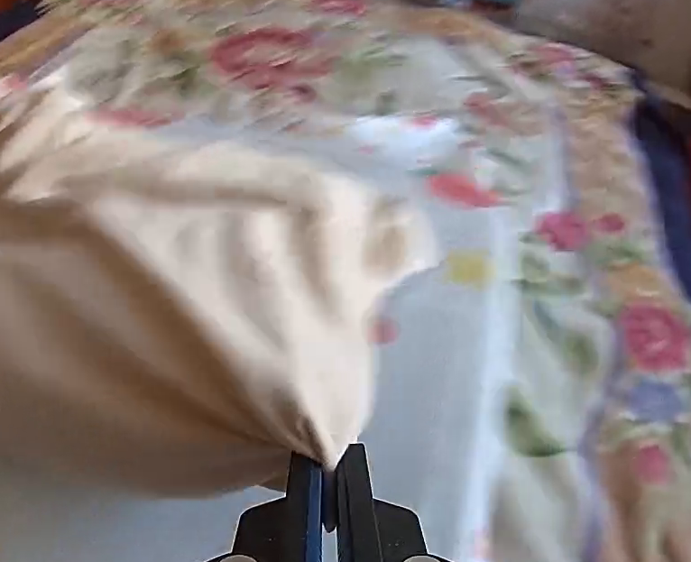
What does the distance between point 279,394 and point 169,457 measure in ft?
0.153

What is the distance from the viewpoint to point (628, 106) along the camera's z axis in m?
1.162

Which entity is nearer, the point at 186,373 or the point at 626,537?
the point at 186,373

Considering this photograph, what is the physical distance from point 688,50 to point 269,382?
215.7cm

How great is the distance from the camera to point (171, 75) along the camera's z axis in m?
1.046

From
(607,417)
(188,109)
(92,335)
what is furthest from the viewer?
(188,109)

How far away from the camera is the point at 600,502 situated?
19.75 inches

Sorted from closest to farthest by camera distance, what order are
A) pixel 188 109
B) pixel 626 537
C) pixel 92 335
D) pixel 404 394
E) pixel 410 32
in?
1. pixel 92 335
2. pixel 404 394
3. pixel 626 537
4. pixel 188 109
5. pixel 410 32

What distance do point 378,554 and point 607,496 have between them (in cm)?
53.6

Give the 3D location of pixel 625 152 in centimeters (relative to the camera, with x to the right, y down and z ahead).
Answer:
(57.9, -27.5, 103.5)

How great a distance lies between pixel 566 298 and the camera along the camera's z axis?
732 millimetres

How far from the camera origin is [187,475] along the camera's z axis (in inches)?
5.72

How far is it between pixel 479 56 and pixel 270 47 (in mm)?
484

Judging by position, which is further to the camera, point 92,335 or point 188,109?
point 188,109

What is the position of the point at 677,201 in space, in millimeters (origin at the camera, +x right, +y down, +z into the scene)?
(661, -168, 965)

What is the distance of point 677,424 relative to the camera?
567 millimetres

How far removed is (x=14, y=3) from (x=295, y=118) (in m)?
0.835

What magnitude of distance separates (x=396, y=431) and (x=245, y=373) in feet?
0.587

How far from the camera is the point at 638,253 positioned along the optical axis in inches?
32.47

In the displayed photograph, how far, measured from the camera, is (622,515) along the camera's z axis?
48.7 centimetres

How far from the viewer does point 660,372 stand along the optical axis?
2.070ft

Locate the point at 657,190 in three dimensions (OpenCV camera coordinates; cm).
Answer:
(61.3, -18.7, 97.0)
